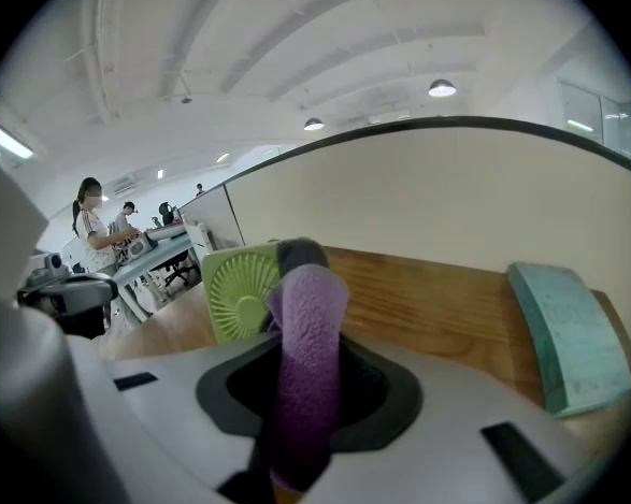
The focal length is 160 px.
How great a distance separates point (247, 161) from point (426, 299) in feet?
17.702

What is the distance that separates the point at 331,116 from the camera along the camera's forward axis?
4.525 meters

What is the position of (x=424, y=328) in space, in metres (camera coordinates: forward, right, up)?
(0.185, 0.147, -0.104)

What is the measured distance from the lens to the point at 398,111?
3.710 meters

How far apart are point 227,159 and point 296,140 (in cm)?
211.8

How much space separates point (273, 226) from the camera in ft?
1.899

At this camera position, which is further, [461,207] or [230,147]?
[230,147]

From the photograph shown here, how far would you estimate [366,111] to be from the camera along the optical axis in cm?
415.5

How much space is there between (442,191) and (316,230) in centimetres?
32.0

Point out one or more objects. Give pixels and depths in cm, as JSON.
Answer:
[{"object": "cloth", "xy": [307, 340], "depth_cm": 7.7}]

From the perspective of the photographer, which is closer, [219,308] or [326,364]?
[326,364]

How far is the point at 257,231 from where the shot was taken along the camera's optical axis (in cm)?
66.8

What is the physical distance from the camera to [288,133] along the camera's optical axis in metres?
4.038

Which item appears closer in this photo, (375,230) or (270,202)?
(375,230)

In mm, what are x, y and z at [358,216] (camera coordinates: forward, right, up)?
(364, 99, 82)

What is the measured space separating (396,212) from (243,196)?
0.572m

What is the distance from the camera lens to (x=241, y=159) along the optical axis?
424.6cm

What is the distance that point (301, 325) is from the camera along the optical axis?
82 mm
